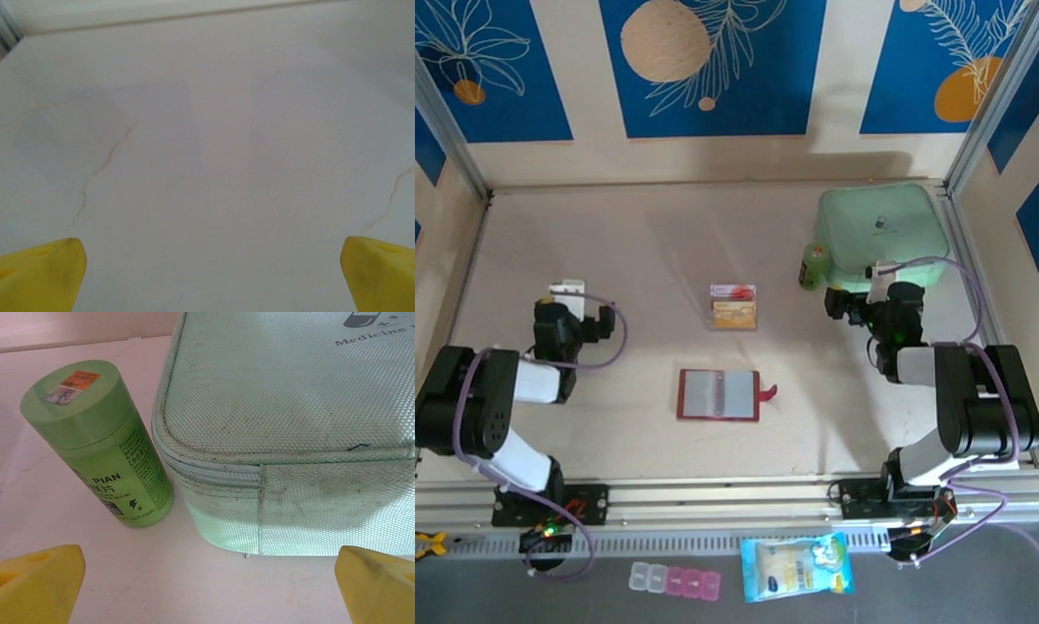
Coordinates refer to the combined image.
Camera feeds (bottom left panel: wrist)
Operator: Measure the green bottle seen at column 97, row 442 for me, longest side. Use centimeters. Leave out the unit.
Robot: 11.4
Operator: What width must the gripper clear to close on the green bottle seen at column 97, row 442? Use centimeters. Leave out the unit.
Robot: 4.8
Operator: What's the depth to the green bottle seen at column 97, row 442? Use centimeters. Leave out the unit.
Robot: 12.3
